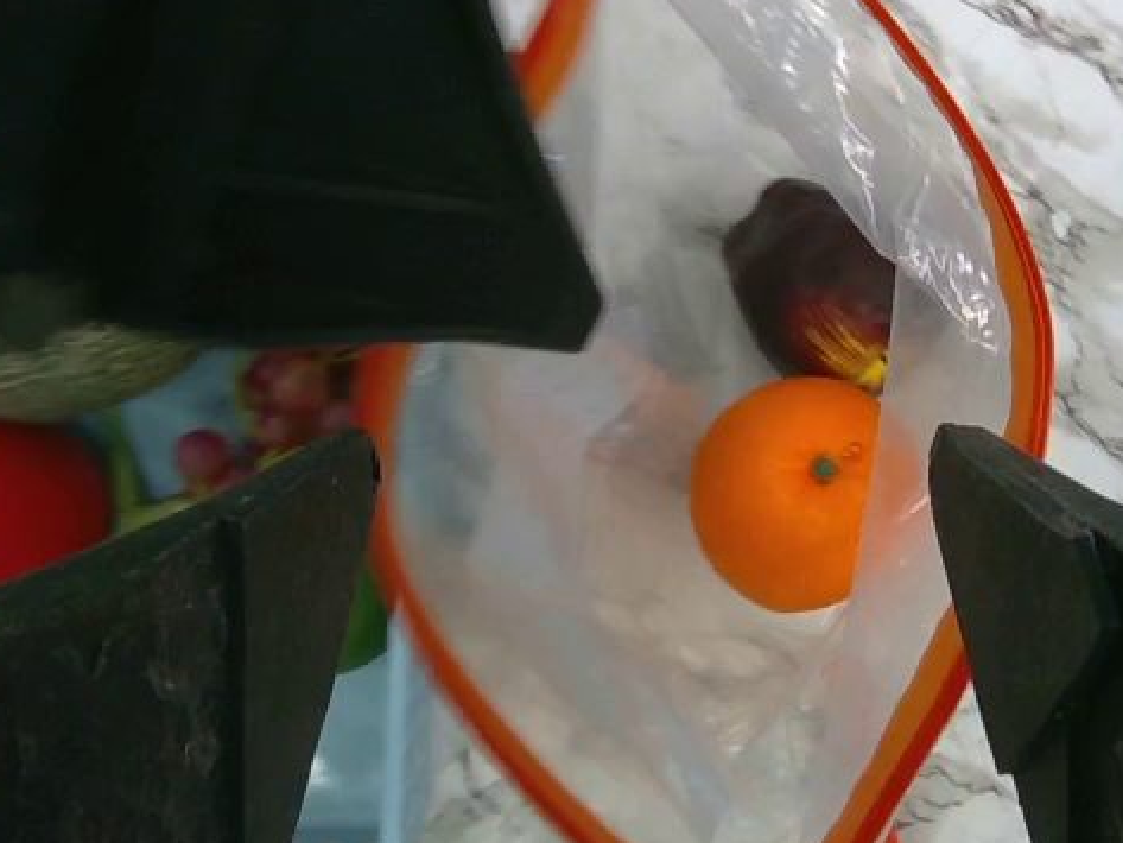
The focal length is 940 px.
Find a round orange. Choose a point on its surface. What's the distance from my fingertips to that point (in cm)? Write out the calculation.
Where the fingertips would meet: at (652, 442), depth ≈ 14.9 cm
Round orange: at (782, 466), depth ≈ 28.6 cm
Ahead = object depth - fingertip depth = 28.6 - 14.9 = 13.7 cm
Right of the fingertips ≈ 3.3 cm
Down from the fingertips ≈ 2.4 cm
Distance = √(ahead² + right² + down²) = √(13.7² + 3.3² + 2.4²) = 14.3 cm
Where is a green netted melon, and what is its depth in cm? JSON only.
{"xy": [86, 369], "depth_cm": 27.8}
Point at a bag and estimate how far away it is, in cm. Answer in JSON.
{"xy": [708, 739], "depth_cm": 35.8}
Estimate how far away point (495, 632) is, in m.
0.359
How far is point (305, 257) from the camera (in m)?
0.131
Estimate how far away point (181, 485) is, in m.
0.354
